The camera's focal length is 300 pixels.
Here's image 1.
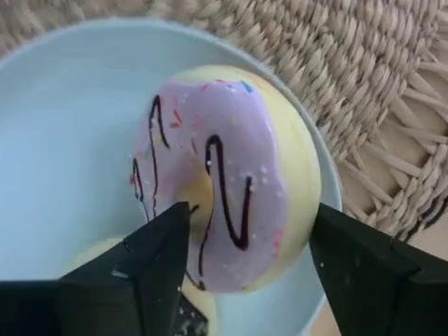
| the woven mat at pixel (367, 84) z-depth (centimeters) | 15.2 |
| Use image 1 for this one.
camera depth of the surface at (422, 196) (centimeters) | 16.3 |
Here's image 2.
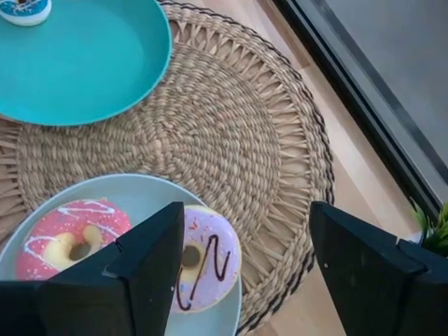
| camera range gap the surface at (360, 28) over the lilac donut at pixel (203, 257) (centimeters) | 164.0 |
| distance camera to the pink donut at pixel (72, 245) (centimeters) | 22.7 |
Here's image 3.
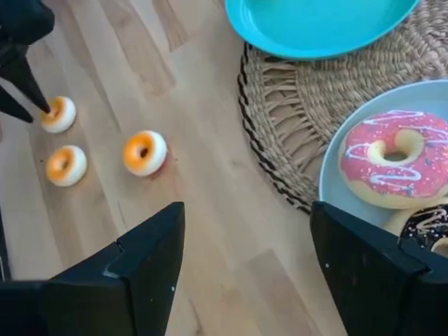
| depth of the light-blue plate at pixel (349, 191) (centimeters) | 24.3 |
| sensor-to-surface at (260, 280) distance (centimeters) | 26.2 |
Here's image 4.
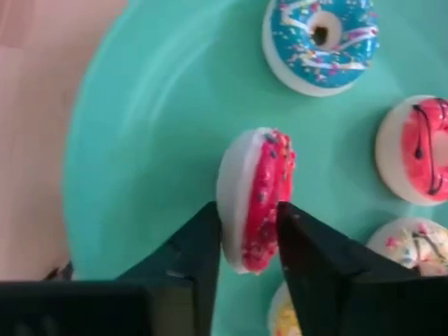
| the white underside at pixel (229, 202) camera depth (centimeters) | 9.5 |
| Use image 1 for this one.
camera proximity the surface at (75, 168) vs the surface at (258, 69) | surface at (258, 69) |
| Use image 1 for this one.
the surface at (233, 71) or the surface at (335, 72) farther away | surface at (335, 72) |
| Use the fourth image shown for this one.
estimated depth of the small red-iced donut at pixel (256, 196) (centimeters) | 9.3 |
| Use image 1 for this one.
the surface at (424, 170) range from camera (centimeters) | 16.1 |
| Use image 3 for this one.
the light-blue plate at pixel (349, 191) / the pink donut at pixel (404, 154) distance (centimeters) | 4.9 |
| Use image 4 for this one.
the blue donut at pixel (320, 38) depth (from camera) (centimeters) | 11.9 |
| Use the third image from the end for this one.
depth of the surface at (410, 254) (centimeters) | 6.9 |
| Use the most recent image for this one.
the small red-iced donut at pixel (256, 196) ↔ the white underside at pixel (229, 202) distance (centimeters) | 0.9 |
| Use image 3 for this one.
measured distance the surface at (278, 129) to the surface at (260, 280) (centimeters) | 14.0 |
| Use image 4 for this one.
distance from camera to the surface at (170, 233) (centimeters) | 12.4 |
